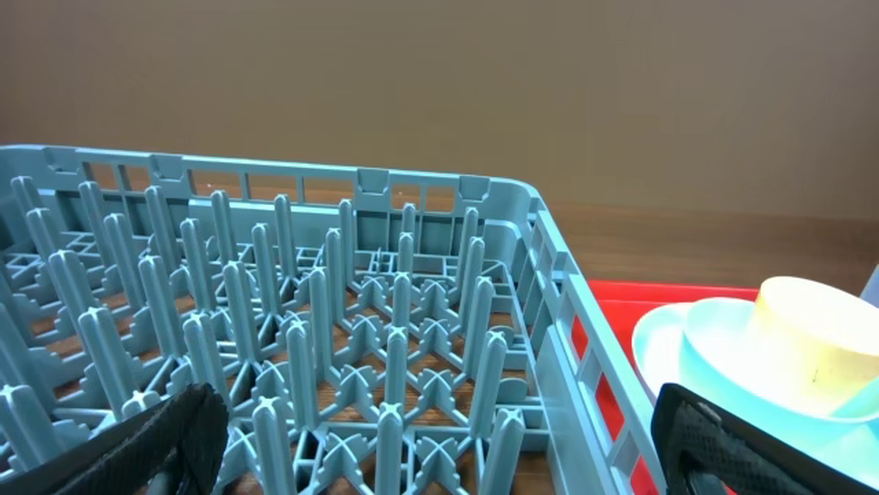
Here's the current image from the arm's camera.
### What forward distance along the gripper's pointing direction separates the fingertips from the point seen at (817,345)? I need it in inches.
5.4

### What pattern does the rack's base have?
Lattice

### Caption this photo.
A blue-grey dish rack with upright pegs stands beside a red tray of pastel dishes.

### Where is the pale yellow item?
The pale yellow item is in the light turquoise bowl.

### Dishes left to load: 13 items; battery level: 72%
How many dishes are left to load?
13 items

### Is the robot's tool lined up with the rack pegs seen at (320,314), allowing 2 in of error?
no

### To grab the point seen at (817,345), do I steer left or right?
right

